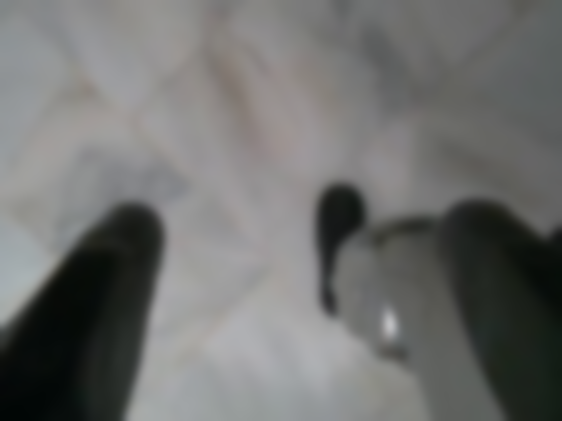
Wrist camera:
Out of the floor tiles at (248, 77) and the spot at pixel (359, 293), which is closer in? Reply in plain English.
The spot at pixel (359, 293) is in front.
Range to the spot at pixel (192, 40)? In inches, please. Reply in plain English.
It's about 22.6 inches away.
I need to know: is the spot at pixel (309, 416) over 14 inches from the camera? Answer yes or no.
Yes
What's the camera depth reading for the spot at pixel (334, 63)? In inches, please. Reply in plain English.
It's about 22.2 inches away.
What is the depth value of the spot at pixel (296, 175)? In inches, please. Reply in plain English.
I'd estimate 23.0 inches.
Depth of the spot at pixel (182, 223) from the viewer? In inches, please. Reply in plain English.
Roughly 23.8 inches from the viewpoint.
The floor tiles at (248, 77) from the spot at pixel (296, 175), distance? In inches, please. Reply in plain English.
5.9 inches or so.
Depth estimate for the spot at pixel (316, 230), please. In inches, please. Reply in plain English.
About 23.1 inches.
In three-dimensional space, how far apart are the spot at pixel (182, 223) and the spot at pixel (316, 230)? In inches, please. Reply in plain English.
Roughly 7.5 inches in a straight line.
